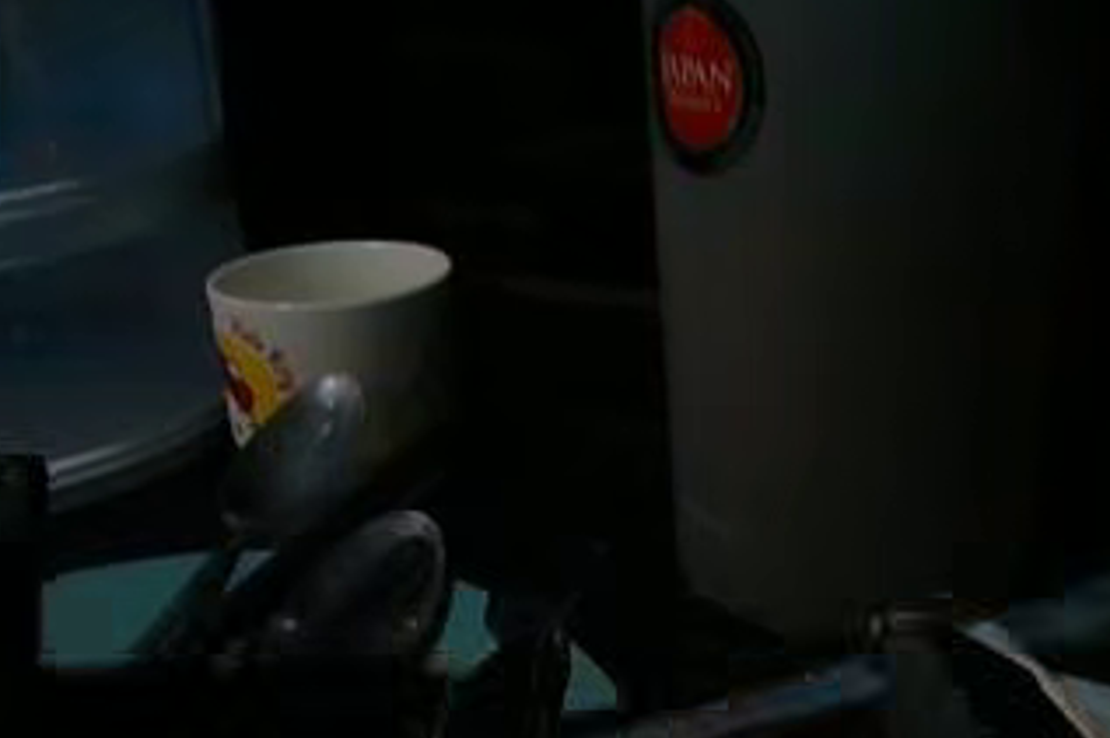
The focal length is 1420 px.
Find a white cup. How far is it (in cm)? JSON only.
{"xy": [316, 309], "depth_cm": 47.9}
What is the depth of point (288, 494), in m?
0.436
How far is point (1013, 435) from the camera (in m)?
0.404
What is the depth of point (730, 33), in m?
0.359
